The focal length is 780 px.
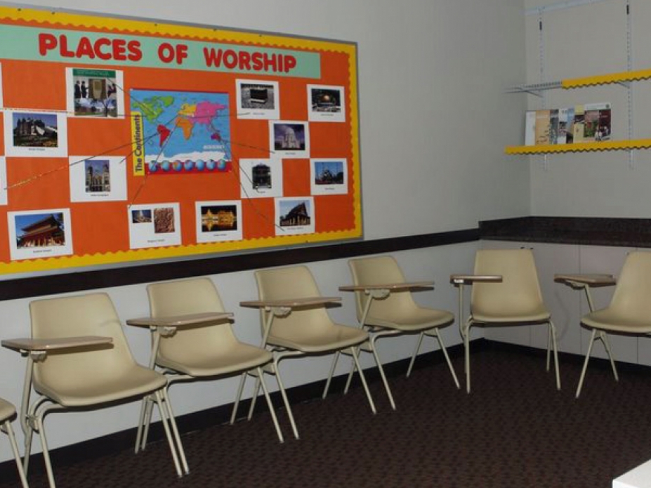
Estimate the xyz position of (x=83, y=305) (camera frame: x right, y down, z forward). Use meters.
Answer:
(-1.26, 0.32, 4.09)

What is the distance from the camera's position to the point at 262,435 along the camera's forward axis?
14.9 feet

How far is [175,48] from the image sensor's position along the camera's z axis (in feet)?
15.0

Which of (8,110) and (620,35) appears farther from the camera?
(620,35)

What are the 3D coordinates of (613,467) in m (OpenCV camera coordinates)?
(1.43, 1.11, 3.80)

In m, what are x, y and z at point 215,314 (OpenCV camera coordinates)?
(-0.57, 0.36, 4.03)

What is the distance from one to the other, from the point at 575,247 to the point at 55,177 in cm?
371

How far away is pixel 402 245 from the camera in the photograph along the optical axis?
5819mm

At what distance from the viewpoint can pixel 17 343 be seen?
3534 millimetres

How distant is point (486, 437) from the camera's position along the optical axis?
4344 mm

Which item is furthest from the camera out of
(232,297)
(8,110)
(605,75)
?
(605,75)

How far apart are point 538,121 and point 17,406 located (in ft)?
15.2

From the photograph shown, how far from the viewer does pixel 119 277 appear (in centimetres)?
437

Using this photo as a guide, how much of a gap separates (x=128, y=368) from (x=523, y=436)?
2.19m

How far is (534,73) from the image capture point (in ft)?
22.1

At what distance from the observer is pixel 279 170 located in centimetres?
509

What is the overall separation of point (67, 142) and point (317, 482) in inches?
86.6

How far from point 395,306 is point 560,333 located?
57.0 inches

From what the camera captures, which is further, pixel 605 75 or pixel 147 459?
pixel 605 75

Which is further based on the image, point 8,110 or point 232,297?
point 232,297

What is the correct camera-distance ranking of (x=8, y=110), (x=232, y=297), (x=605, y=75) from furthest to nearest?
(x=605, y=75), (x=232, y=297), (x=8, y=110)

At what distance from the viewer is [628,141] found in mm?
5903

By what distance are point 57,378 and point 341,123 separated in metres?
2.56
